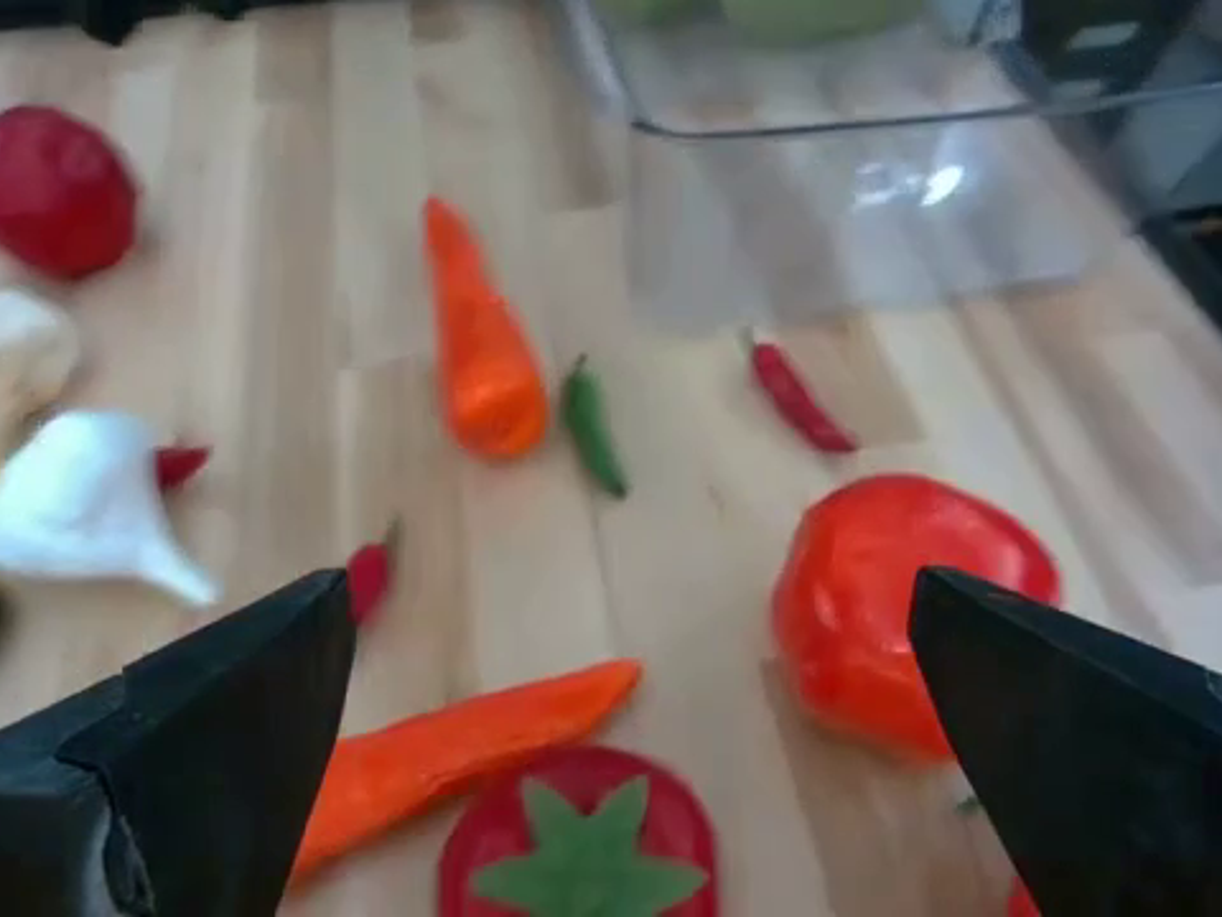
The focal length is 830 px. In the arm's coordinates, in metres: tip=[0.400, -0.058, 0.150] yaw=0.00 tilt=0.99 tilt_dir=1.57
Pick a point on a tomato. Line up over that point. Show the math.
Tomato: at (581, 841)
Where the gripper would land: (605, 796)
Gap right in the picture ≈ -0.005 m
Gap up in the picture ≈ -0.009 m
Picture right, in the arm's axes = (cos(yaw), sin(yaw)) = (cos(0.00), sin(0.00)) = (1.000, 0.000)
Picture up, in the arm's axes = (-sin(yaw), cos(yaw)) = (0.000, 1.000)
Move = gap right × picture right + gap up × picture up = -0.005 × (1.000, 0.000) + (-0.009) × (0.000, 1.000) = (-0.005, -0.009) m
New position = tip + move = (0.400, -0.058) + (-0.005, -0.009) = (0.395, -0.067) m
Length of the move = √((-0.005)² + (-0.009)²) = 0.010 m
Lined up to begin with (within 0.02 m)? 0.010 < 0.02, so yes
